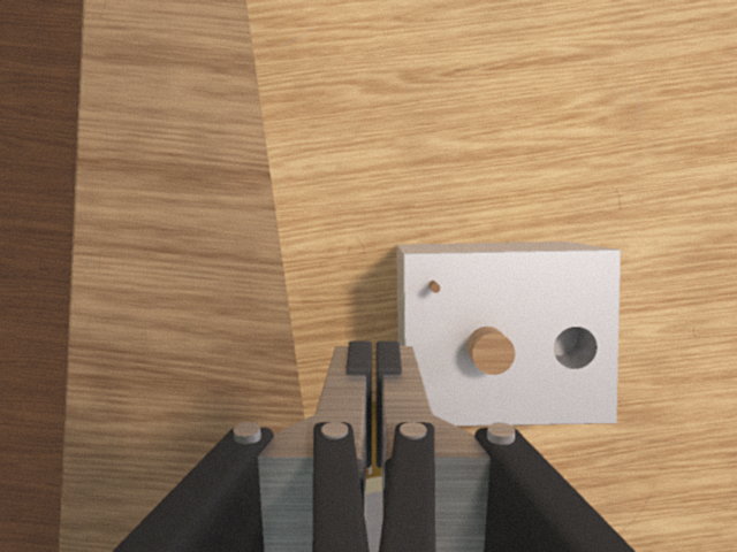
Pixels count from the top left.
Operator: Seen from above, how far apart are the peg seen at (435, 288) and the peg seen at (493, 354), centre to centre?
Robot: 3.7 centimeters
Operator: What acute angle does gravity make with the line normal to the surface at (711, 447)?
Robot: 0°
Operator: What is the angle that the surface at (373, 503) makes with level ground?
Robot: 0°
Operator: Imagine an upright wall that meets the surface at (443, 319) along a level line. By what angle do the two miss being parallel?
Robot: 90°
